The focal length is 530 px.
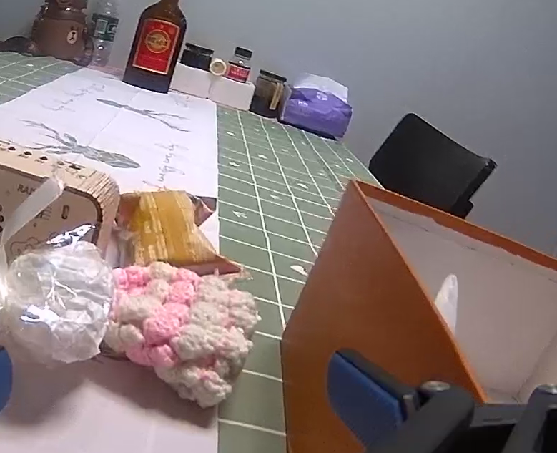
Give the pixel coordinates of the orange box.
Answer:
(452, 316)

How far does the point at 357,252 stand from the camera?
0.867 ft

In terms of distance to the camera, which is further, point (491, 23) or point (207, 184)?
point (491, 23)

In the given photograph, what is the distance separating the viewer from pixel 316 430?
233mm

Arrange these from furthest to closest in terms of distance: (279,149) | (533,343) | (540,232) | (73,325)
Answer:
1. (540,232)
2. (279,149)
3. (533,343)
4. (73,325)

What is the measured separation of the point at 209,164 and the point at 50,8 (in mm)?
642

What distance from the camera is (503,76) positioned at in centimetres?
128.8

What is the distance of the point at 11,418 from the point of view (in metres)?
0.20

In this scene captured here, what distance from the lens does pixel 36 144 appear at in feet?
1.73

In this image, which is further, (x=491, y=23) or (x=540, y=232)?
(x=540, y=232)

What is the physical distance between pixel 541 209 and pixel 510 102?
1.111ft

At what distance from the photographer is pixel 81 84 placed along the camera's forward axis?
2.860 feet

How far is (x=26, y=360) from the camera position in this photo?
23.9 centimetres

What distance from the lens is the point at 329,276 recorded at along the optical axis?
0.29m

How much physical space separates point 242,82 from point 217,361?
3.217ft

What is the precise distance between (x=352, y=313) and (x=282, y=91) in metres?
0.99

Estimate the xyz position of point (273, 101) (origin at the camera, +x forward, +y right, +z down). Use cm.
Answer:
(117.5, -0.7, -27.6)

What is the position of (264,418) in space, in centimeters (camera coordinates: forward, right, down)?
(27.3, -0.5, 10.2)
